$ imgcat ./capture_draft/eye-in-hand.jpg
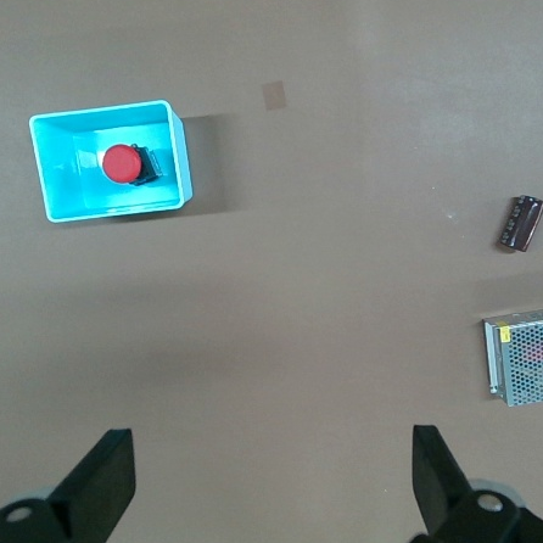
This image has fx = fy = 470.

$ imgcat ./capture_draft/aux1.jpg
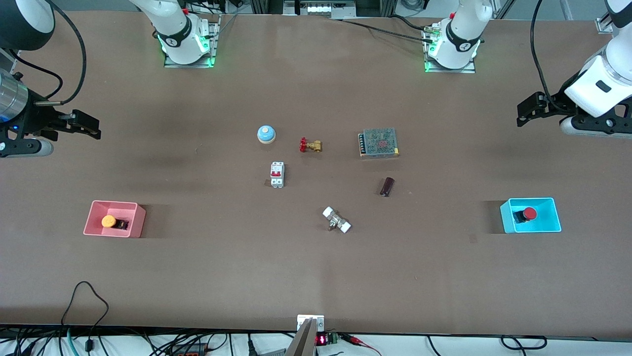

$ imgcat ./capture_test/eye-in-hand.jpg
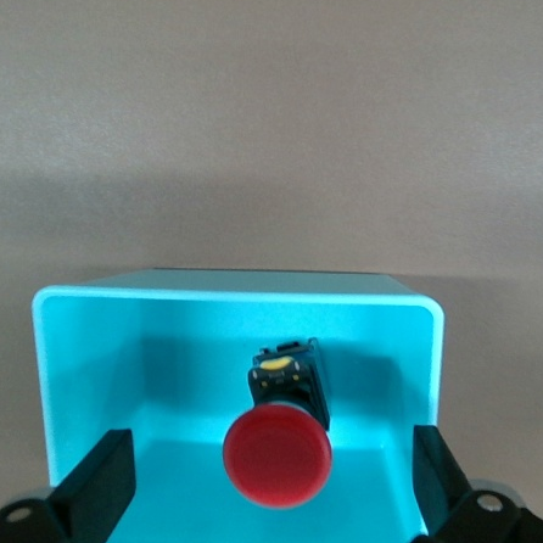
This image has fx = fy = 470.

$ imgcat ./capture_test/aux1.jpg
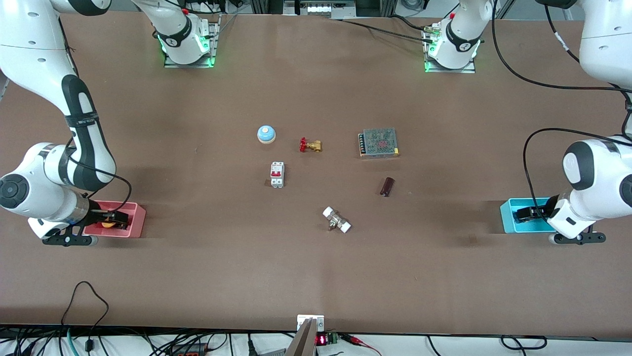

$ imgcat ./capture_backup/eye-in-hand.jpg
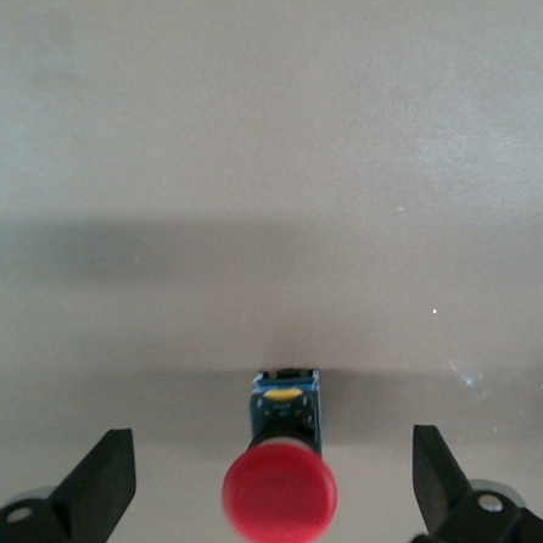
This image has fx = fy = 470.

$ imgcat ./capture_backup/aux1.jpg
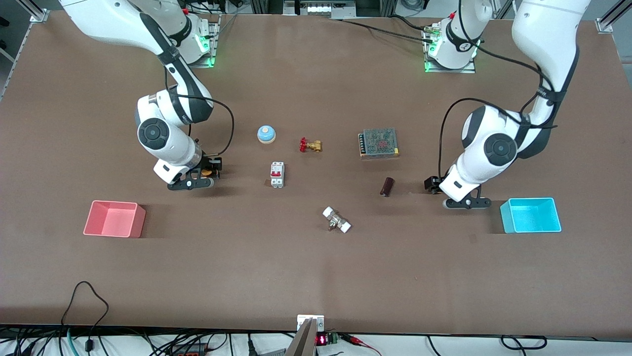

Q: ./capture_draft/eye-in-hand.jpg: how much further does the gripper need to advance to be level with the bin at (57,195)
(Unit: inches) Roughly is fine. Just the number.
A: 14
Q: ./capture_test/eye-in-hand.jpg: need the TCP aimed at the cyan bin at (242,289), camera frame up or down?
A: up
